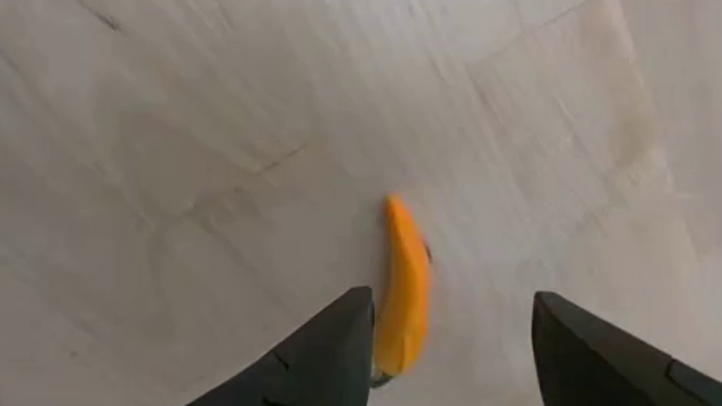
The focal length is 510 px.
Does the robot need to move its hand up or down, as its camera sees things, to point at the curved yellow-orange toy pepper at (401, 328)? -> Down
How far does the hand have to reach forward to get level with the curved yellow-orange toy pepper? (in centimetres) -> 3.5 cm
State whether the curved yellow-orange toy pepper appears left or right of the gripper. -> Left
